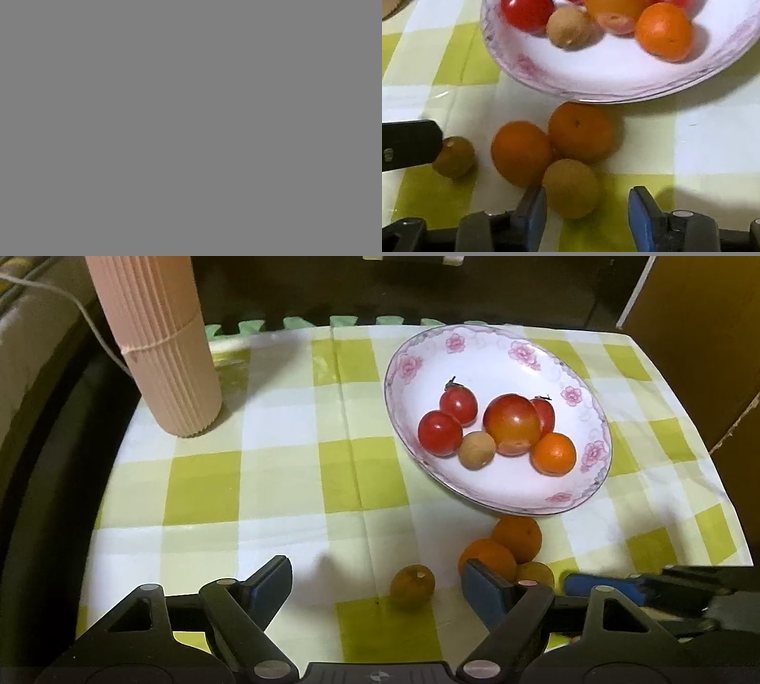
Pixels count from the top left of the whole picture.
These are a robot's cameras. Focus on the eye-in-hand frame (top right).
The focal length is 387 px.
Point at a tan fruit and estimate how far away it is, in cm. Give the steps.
Location: (571, 189)
Edges: (557, 160), (586, 216)
Size in pixels = √((586 − 557)² + (216 − 160)²) = 63 px
Actual size ≈ 3.0 cm
Depth = focal length × actual size / size in pixels = 387 × 3.0 / 63 = 18.4 cm
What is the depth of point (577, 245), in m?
0.181
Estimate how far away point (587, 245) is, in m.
0.180
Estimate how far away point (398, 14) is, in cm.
31.3
